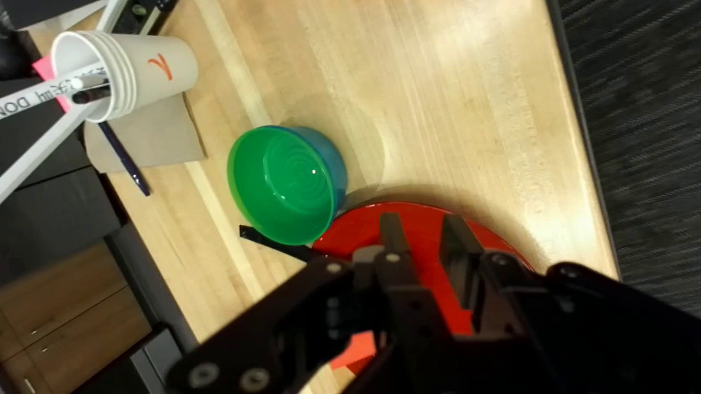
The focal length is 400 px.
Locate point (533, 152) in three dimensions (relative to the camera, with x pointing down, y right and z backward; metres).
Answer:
(-0.035, 0.144, -0.316)

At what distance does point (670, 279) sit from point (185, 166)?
1286mm

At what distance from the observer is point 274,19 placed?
1.227 feet

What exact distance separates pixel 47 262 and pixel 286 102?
248.3 centimetres

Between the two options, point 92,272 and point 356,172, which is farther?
point 92,272

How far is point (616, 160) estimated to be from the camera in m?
1.074

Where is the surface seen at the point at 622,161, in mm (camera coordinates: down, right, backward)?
(-94, 722, -1068)

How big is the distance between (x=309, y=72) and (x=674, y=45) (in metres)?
0.994

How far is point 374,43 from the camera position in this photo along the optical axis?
341 mm

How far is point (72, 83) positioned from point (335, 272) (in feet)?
1.239

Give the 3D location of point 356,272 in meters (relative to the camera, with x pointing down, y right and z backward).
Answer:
(0.024, 0.002, -0.126)

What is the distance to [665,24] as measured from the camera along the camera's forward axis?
92.8cm

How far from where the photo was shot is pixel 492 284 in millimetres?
114

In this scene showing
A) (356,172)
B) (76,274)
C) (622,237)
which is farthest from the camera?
(76,274)

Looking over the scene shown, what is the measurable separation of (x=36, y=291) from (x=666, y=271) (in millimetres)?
2976

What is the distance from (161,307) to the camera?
2.831 metres

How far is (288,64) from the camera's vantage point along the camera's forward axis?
38.6cm

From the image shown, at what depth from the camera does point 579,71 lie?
3.435 feet

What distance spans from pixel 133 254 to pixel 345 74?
283.5cm

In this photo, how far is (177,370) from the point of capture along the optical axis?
8.0 cm

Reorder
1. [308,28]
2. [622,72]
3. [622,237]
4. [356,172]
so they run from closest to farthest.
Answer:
[308,28], [356,172], [622,72], [622,237]

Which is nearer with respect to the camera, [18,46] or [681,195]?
[681,195]
